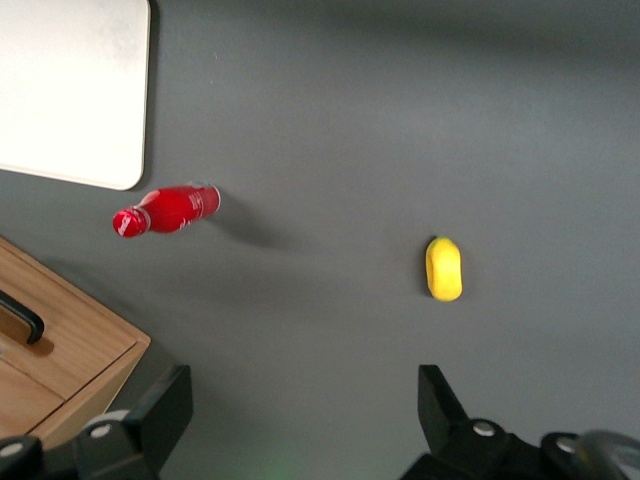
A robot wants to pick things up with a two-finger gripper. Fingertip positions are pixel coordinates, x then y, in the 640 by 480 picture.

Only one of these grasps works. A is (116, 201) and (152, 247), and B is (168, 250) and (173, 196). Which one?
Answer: A

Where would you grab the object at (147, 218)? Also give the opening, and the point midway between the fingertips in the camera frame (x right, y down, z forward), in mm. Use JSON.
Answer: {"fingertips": [[140, 193], [159, 238]], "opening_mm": 49, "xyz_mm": [-179, -25, 394]}

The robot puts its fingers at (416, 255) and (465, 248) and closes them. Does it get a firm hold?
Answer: Yes

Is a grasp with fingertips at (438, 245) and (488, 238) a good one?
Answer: No

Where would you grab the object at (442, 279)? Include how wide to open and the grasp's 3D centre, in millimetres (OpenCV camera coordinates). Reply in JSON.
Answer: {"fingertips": [[418, 270], [463, 266]], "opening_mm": 59, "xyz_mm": [155, 37, 512]}

